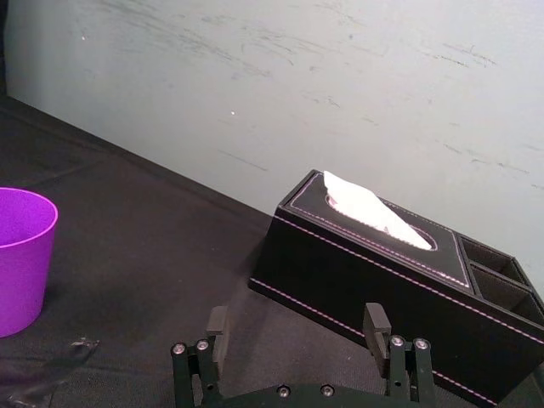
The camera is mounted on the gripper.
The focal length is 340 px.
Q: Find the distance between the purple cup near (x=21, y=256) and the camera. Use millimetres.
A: Roughly 183 millimetres.
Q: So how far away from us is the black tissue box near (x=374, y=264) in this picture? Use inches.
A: 10.7 inches or so.
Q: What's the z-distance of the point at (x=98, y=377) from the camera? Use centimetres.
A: Approximately 21.1 centimetres.
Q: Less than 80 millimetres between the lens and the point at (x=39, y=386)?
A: No.
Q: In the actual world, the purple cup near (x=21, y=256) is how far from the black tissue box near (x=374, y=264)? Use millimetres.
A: Around 238 millimetres, point to point.
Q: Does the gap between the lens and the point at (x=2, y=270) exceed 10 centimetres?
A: Yes.
